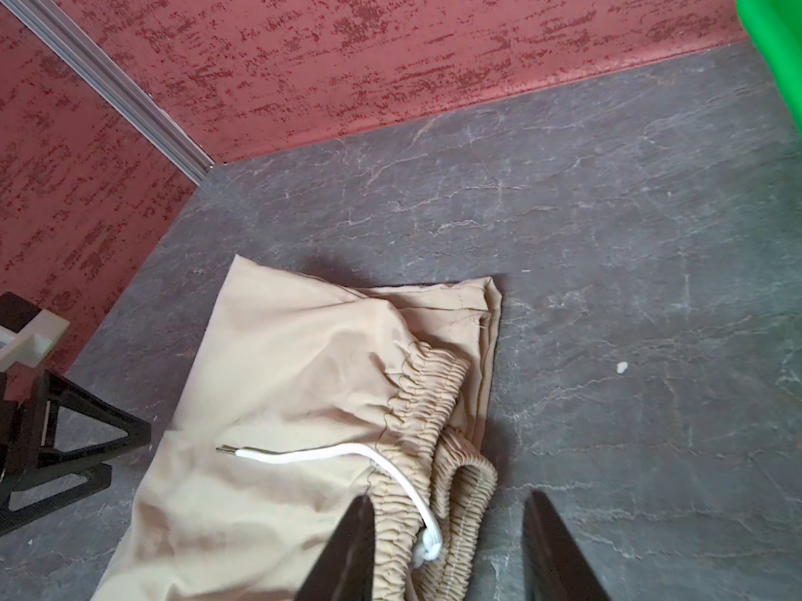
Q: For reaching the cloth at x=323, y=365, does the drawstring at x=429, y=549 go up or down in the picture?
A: Up.
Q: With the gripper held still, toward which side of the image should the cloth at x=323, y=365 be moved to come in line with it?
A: Right.
